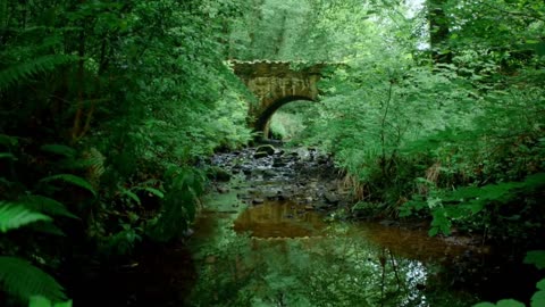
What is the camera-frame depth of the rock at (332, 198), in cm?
735.4
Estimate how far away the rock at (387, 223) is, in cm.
584.8
